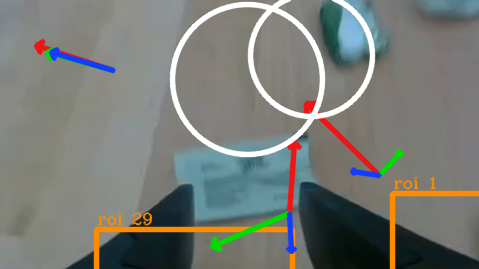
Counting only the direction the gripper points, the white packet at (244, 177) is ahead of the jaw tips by 4 centimeters.
